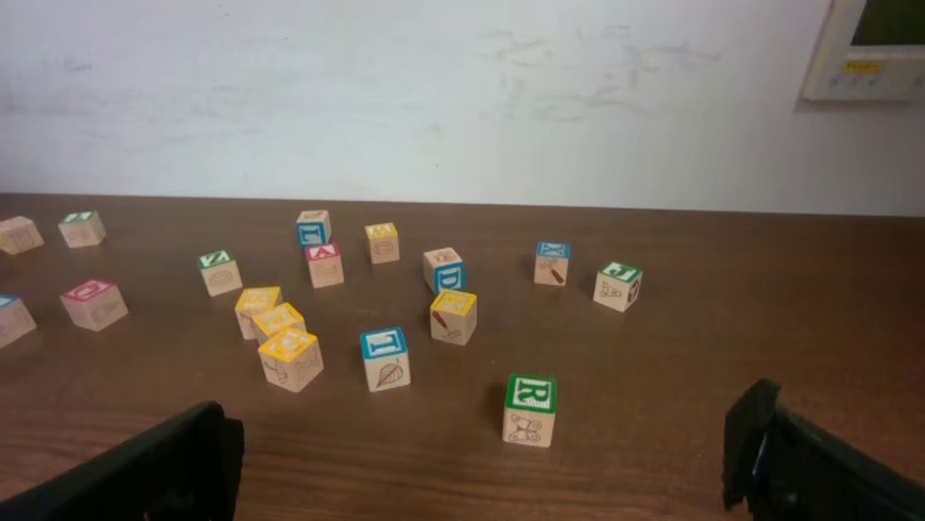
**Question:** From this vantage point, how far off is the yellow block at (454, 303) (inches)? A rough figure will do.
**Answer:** That's 15 inches.

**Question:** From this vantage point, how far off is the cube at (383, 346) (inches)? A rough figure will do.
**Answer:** That's 13 inches.

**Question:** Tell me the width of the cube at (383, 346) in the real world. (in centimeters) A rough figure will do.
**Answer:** 3 centimeters wide.

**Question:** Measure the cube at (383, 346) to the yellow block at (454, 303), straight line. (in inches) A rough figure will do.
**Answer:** roughly 3 inches

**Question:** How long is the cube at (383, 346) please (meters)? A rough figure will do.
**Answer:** close to 0.04 meters

